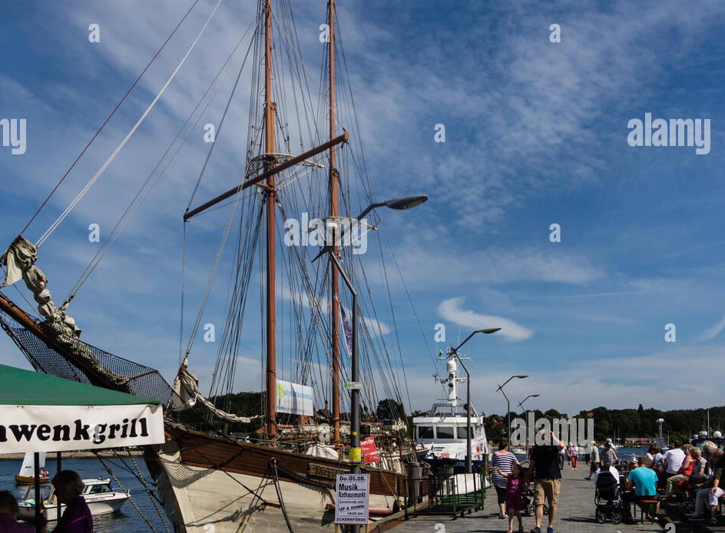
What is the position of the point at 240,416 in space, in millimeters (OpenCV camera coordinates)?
(-3430, 4195, 20083)

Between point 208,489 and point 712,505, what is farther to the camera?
point 208,489

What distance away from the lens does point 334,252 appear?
56.6ft

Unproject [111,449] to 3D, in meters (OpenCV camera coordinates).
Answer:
(-2.50, 1.82, 7.09)

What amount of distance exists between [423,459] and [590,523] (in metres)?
29.8

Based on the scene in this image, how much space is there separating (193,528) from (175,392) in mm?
3491

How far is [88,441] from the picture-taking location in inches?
239

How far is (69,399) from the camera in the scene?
615 cm

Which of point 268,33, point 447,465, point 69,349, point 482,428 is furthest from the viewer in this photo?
point 482,428

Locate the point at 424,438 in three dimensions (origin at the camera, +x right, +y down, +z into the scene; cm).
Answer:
(437, 1223, 5190)

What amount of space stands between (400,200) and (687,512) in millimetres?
10206

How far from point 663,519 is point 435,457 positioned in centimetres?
2994

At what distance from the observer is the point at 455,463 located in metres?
44.9

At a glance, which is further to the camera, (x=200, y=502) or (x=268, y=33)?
(x=268, y=33)

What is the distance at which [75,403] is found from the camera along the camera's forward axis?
6.11m

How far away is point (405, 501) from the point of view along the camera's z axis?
78.6 ft

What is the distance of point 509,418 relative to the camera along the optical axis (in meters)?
51.6

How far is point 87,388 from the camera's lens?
22.8 ft

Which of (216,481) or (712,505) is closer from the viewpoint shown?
(712,505)

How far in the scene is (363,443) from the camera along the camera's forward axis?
69.3 ft

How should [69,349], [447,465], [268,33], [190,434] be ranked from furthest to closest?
[447,465]
[268,33]
[190,434]
[69,349]

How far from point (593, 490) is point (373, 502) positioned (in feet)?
33.9

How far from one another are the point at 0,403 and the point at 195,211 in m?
22.8
